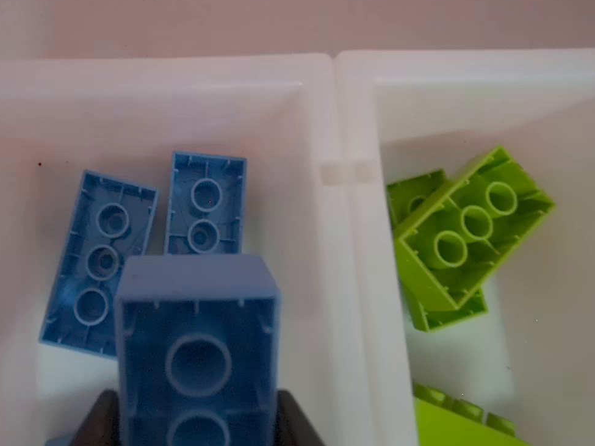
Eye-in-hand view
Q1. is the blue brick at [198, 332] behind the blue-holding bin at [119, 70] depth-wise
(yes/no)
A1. No

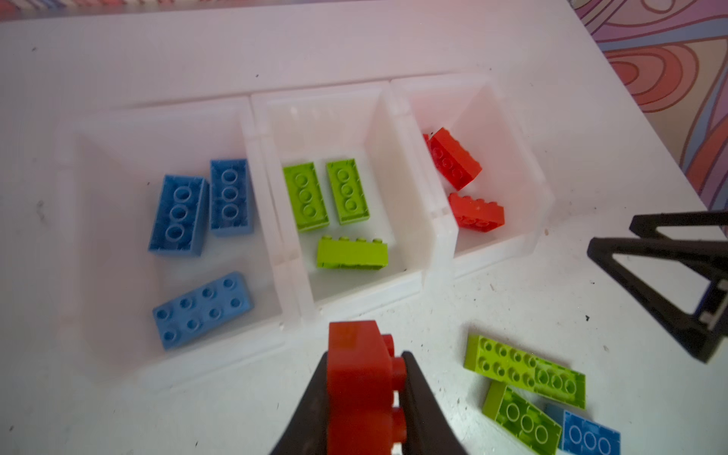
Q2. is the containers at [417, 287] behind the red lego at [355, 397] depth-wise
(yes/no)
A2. Yes

